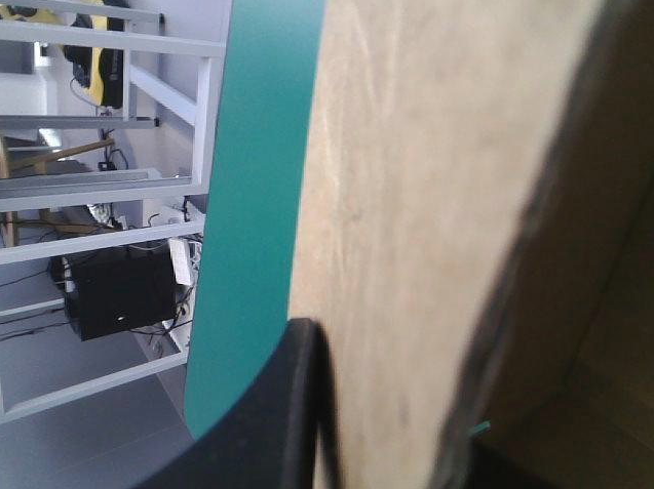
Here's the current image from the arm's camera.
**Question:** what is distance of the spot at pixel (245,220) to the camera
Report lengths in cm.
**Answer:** 53.6 cm.

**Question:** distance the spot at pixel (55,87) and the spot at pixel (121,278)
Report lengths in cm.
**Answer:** 310.8 cm.

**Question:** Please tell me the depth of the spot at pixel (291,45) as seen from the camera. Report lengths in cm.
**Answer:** 43.2 cm.

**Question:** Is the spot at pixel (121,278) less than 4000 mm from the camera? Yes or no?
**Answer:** Yes.

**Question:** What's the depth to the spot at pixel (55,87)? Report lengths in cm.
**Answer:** 473.6 cm.

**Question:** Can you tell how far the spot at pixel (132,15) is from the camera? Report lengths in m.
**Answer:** 3.298 m.

